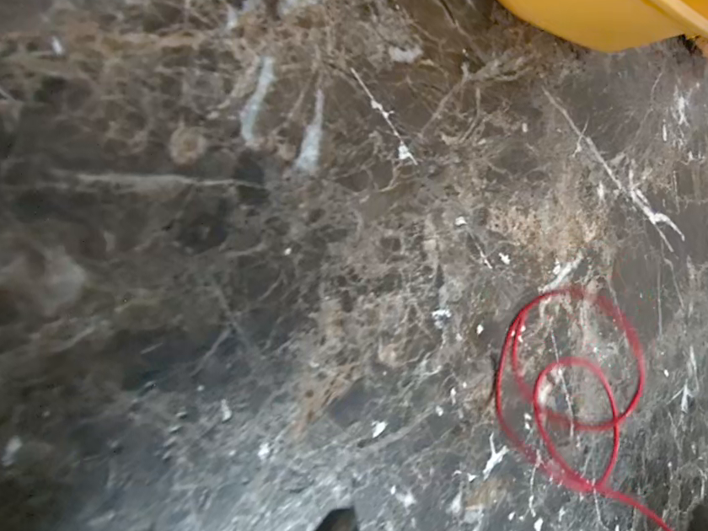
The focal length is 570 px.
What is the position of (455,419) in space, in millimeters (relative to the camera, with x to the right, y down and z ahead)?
(34, 47, 188)

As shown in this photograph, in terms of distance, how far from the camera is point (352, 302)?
0.17m

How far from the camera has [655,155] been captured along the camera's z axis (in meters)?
0.32

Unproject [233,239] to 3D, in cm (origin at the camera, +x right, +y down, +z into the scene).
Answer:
(-2.6, -0.6, 14.8)

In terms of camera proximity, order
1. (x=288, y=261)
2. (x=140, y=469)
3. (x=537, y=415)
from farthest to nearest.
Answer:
(x=537, y=415) → (x=288, y=261) → (x=140, y=469)

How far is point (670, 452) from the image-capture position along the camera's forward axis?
0.951ft

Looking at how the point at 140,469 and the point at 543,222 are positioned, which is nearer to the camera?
the point at 140,469

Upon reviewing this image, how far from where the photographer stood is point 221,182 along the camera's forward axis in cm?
14.8

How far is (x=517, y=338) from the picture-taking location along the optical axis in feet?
0.69

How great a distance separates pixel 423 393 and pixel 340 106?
8.5 cm

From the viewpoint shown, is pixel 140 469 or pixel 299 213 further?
pixel 299 213

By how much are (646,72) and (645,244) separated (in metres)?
0.11

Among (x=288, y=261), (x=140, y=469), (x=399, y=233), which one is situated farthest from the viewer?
(x=399, y=233)

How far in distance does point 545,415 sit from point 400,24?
5.82 inches

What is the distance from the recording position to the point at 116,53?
13.6 centimetres

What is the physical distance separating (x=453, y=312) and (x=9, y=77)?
0.12 metres

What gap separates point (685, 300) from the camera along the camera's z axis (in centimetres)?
32.6

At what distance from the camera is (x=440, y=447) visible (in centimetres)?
18.3

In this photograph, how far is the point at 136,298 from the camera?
5.32 inches

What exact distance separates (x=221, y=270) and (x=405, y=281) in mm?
56

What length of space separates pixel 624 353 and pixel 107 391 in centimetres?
22.6

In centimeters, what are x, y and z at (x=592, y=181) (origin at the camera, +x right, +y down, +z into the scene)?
(11.8, -3.8, 26.3)

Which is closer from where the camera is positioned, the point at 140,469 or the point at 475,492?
the point at 140,469
